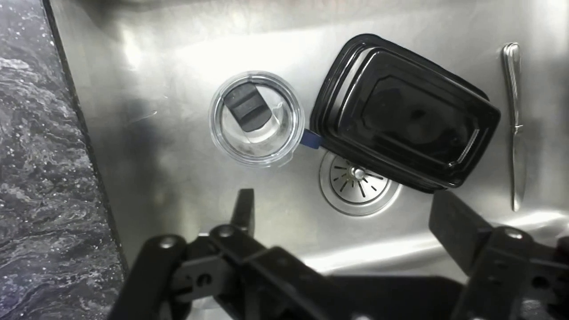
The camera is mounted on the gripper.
whether the dark slider seen at (247, 106) is farther from the viewer than the drain seen at (362, 186)
Write 1 for yes and 0 for no. 0
Depth estimate for pixel (541, 101), please. (in cm) A rough figure will do. That's 43 cm.
Camera distance of pixel (525, 93) (cm)? A rough figure will do. Pixel (525, 93) sits about 43 cm away.
Does pixel (523, 41) appear closer to the camera than pixel (109, 118) in this picture? Write 1 for yes and 0 for no. 0
What's the range from the camera to pixel (41, 46) (cm)? A rough figure will do. It's roughly 24 cm from the lens.
camera to pixel (429, 26) distance pls
(in cm) A rough figure will do. Pixel (429, 26) sits about 40 cm away.
Find the distance between the dark slider seen at (247, 106) and the drain seen at (362, 186). (in cm) A rough figure will do. 22 cm or so.
Would pixel (522, 74) be more than 90 cm from the camera in this shot? Write 1 for yes and 0 for no. 0
